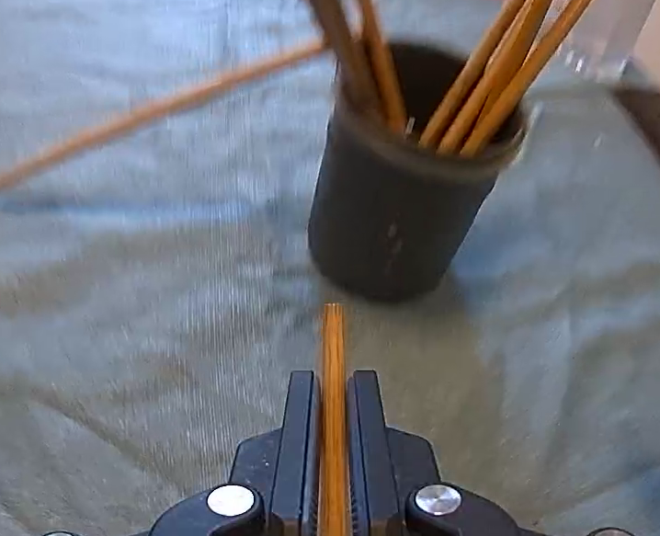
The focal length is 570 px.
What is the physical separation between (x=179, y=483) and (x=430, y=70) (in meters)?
0.208

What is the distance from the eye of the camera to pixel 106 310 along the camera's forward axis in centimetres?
24.9

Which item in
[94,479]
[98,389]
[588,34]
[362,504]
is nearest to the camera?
[362,504]

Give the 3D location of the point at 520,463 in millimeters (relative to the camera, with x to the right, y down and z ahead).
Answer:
(84, 88, 231)

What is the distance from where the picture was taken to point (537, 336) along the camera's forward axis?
276 mm

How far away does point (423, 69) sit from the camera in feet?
0.806

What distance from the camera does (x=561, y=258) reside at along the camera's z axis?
1.029 feet

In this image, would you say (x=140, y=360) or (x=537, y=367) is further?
(x=537, y=367)

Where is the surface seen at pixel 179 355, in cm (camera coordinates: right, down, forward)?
(-6.6, 3.9, 24.1)

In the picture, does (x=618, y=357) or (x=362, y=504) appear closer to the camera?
(x=362, y=504)

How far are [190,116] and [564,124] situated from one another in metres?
0.280

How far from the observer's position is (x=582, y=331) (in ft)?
0.929

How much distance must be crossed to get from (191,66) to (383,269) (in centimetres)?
22.6

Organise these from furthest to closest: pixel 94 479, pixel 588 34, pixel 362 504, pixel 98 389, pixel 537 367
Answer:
pixel 588 34 → pixel 537 367 → pixel 98 389 → pixel 94 479 → pixel 362 504

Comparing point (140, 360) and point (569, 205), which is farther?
point (569, 205)

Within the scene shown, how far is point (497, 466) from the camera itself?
0.230m

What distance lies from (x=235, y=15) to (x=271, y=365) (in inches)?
12.52

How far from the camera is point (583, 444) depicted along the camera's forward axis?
240 mm

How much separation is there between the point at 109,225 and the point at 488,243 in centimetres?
20.8

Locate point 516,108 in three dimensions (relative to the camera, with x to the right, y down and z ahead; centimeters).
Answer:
(8.0, -6.9, 22.8)

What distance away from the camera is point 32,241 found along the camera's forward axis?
264 mm

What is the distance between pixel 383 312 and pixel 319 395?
161 mm

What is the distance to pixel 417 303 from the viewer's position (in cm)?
27.9
